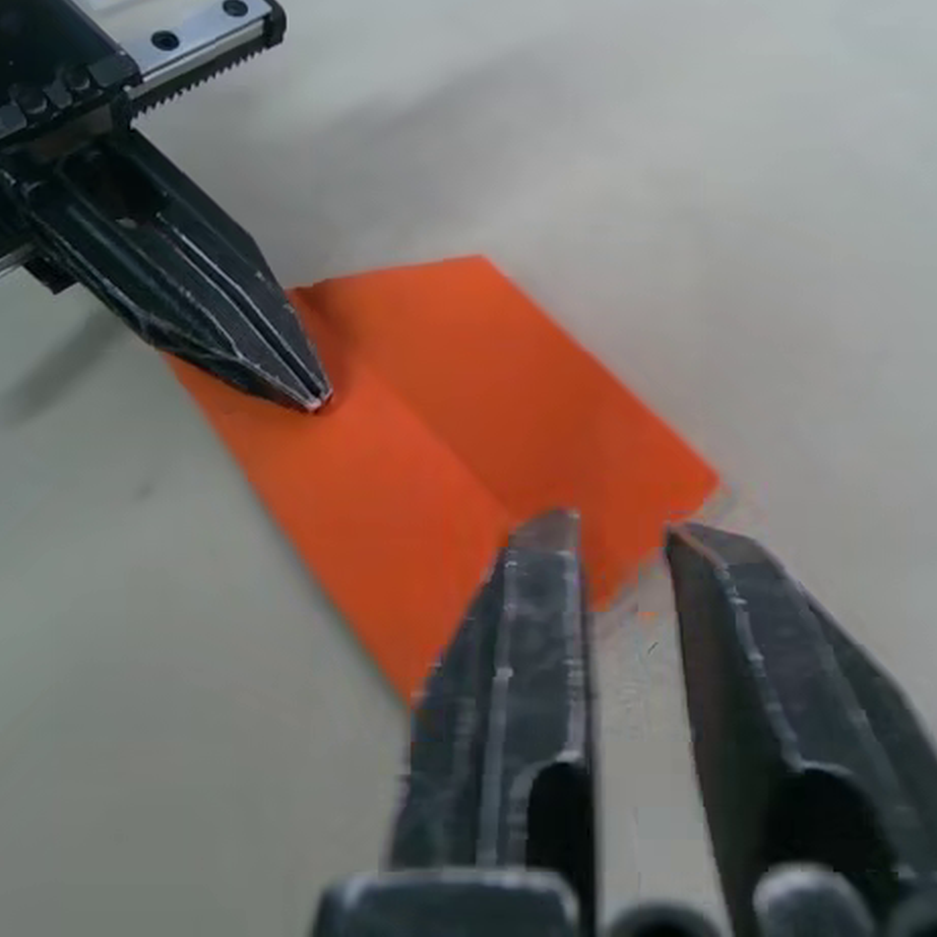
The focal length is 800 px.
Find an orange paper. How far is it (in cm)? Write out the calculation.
Pixel: (472, 419)
Endpoints: (295, 548), (579, 348)
Apparent span = sqrt((579 - 295)^2 + (548 - 348)^2) = 347 px
Real span: about 7.4 cm
Distance = focal length * real span / apparent span = 800 * 7.4 / 347 = 17.1 cm
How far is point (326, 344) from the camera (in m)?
0.184
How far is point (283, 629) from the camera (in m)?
0.157
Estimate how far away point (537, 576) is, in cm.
7.8
